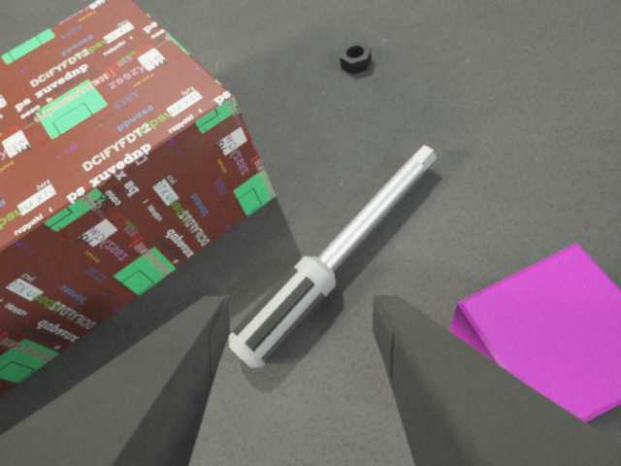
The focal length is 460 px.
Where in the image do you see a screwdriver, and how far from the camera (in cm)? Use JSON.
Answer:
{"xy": [316, 274], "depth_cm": 18.6}

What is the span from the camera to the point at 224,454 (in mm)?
176

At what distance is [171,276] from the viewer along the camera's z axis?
21.9 cm

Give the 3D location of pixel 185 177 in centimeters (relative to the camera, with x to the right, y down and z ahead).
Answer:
(-5.0, -2.2, 18.5)

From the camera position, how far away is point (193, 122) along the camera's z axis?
17.0 centimetres

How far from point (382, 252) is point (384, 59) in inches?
4.90

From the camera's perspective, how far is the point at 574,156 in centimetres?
21.3

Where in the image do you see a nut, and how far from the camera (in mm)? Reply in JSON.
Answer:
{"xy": [355, 52], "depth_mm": 267}

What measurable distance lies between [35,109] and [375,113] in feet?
0.52

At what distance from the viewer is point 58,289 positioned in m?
0.18

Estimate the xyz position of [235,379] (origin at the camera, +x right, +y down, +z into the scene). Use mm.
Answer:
(-31, 60, 189)

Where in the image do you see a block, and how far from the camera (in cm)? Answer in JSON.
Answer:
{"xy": [552, 330], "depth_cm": 13.5}

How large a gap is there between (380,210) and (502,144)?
0.241 ft

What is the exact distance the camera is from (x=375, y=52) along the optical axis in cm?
27.0

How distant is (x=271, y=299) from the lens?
184 mm

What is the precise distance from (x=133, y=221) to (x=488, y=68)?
0.648 ft

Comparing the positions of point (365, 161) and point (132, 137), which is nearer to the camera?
point (132, 137)

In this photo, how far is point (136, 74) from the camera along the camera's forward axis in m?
0.19

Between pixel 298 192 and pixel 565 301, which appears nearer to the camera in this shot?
pixel 565 301

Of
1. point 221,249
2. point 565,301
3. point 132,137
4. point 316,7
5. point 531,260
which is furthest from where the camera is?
point 316,7
